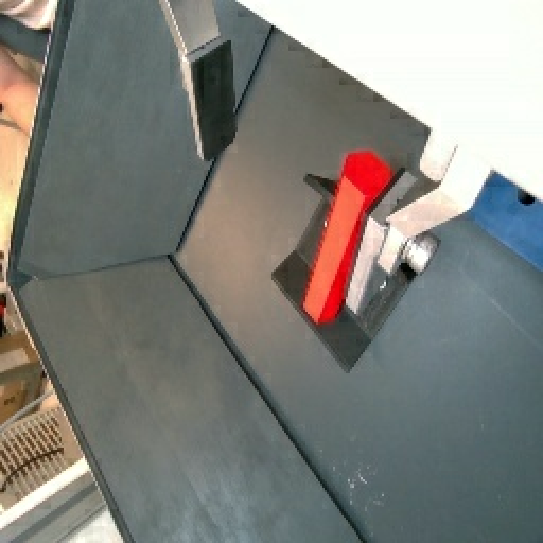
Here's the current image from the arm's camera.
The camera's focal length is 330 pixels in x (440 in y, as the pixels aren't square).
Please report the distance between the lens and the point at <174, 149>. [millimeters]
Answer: 448 millimeters
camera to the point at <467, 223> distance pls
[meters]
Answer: 0.314 meters
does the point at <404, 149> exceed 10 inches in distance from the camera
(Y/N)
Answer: Y
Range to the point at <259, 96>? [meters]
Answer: 0.420 meters
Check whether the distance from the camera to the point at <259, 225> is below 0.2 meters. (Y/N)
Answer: N
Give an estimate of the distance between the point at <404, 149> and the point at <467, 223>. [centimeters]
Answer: 8.2 centimeters
